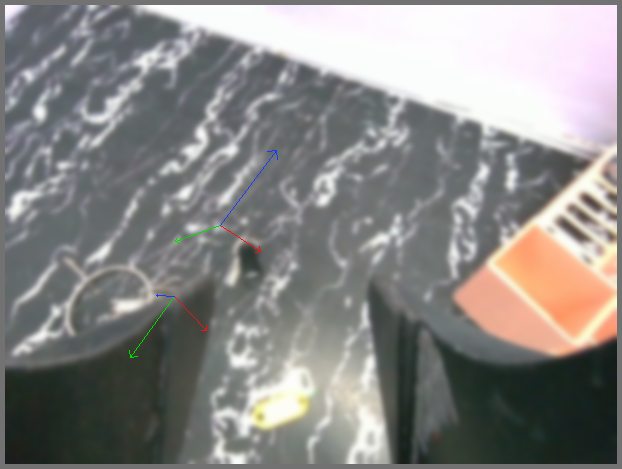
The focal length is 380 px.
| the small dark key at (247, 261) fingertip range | 24.9 cm. |
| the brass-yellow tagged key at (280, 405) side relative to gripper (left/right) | Left. |
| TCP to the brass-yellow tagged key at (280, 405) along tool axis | 1.4 cm. |
